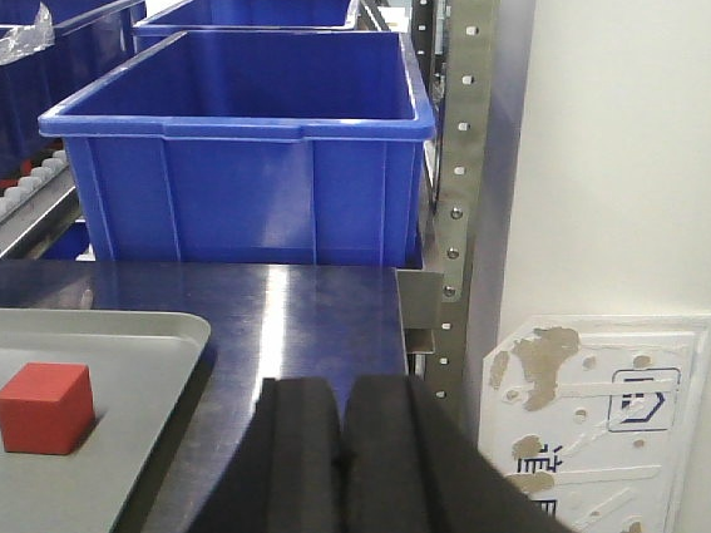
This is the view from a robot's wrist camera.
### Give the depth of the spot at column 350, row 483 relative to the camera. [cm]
8.5 cm

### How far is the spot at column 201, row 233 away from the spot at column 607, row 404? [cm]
61.8 cm

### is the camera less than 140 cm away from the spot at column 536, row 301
yes

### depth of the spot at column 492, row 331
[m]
0.874 m

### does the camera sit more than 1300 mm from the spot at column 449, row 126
no

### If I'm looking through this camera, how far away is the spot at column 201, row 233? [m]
0.597 m

